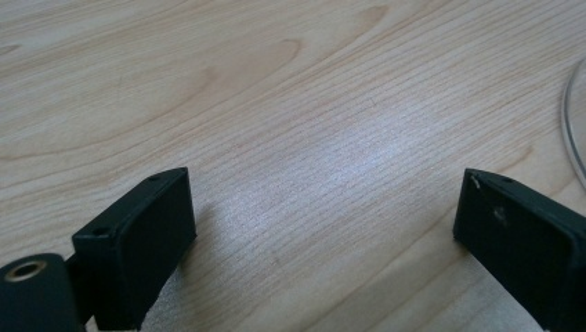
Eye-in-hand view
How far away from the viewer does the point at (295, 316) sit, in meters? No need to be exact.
approx. 0.09 meters
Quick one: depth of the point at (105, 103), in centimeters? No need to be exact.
approx. 12 centimeters
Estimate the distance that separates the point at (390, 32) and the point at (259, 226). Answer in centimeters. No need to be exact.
approx. 11 centimeters
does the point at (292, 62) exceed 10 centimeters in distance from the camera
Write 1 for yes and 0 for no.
1
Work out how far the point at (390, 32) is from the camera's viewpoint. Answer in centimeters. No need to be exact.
approx. 14 centimeters
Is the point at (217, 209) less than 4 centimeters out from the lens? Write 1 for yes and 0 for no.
0
